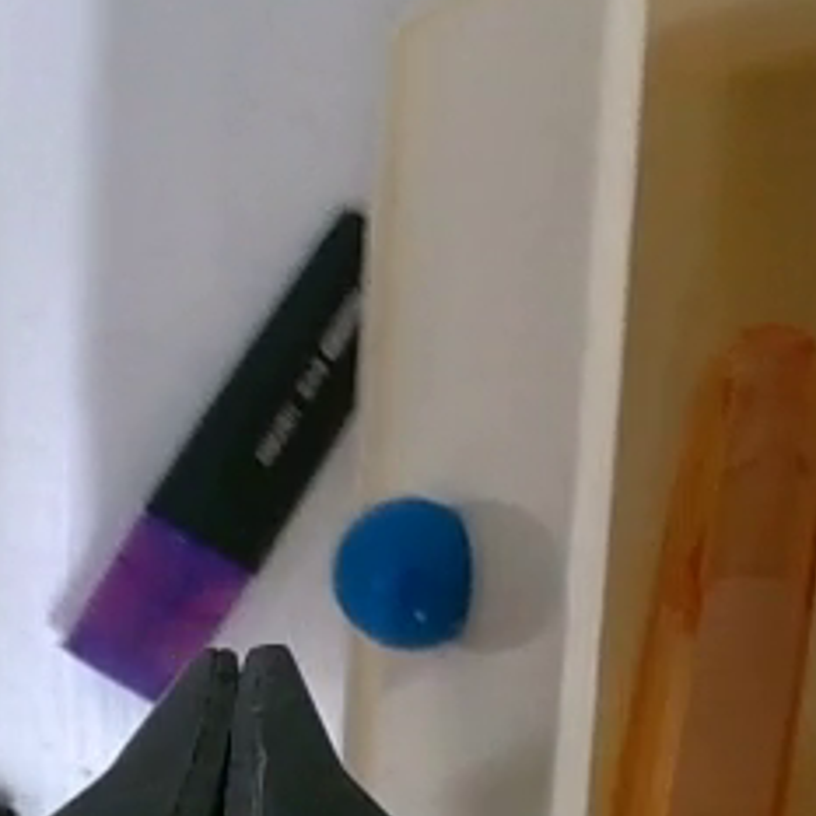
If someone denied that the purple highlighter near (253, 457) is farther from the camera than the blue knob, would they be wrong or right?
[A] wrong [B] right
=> [A]
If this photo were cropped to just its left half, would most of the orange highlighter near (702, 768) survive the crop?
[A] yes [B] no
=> [B]
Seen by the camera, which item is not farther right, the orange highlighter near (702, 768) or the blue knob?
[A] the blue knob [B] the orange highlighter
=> [A]
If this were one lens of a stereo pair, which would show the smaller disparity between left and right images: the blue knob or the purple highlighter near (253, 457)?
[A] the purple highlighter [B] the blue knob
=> [A]
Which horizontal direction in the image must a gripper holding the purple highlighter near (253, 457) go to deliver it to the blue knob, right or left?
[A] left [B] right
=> [B]
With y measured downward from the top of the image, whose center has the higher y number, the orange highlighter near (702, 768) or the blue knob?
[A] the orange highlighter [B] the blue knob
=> [A]
